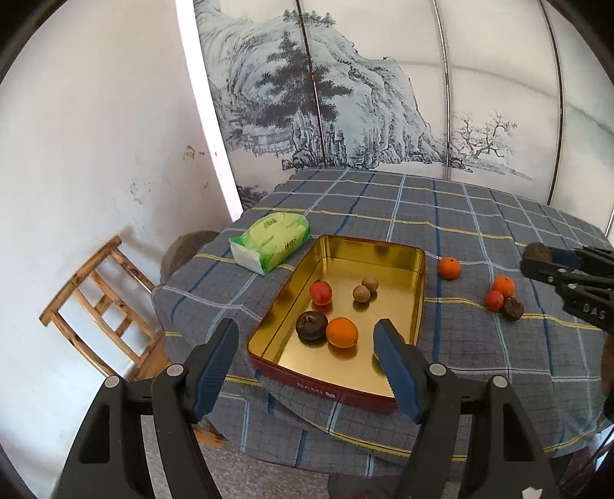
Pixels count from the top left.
Whats the length of the green pack
In cm, please. Answer: Approximately 15.6 cm
How far away does the gold tin tray sit from the point where this was shot, in cm? Answer: Approximately 24.7 cm
Determine the physical width of the green pack. In cm, please. Answer: Approximately 8.5 cm
